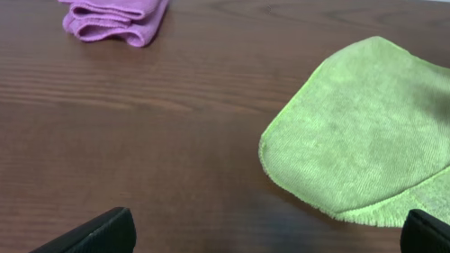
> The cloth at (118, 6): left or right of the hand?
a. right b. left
b
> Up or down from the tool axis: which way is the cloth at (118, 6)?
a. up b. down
a
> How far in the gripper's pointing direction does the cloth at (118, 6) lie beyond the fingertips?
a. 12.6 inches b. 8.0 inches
a
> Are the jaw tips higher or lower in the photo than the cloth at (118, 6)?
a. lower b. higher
a
